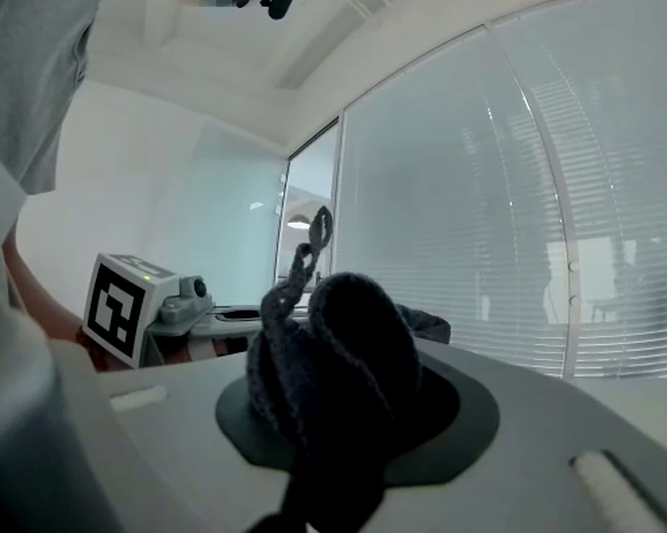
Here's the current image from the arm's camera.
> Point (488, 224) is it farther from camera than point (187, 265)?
No.
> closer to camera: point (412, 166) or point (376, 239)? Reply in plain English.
Between point (412, 166) and point (376, 239), the lens is nearest to point (412, 166).
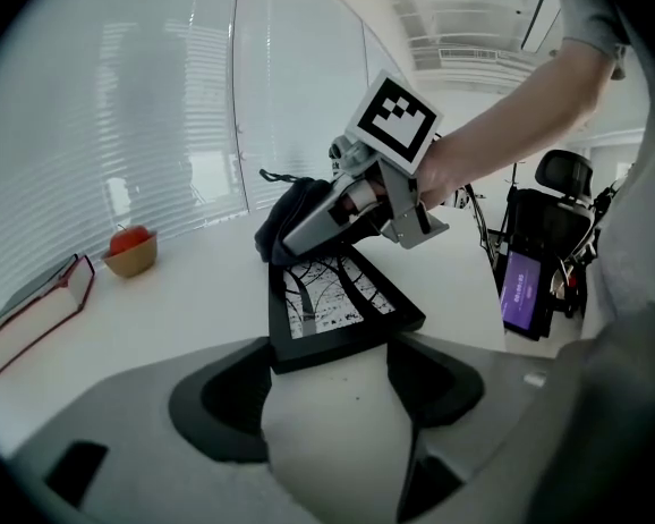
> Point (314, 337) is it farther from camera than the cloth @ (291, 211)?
No.
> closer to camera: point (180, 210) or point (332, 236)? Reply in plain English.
Between point (180, 210) and point (332, 236), the lens is nearest to point (332, 236).
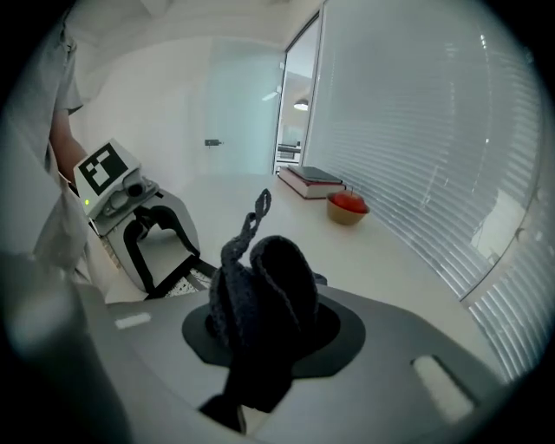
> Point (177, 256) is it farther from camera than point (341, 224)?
No.
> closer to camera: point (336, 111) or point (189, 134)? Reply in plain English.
Between point (336, 111) and point (189, 134), the lens is nearest to point (336, 111).
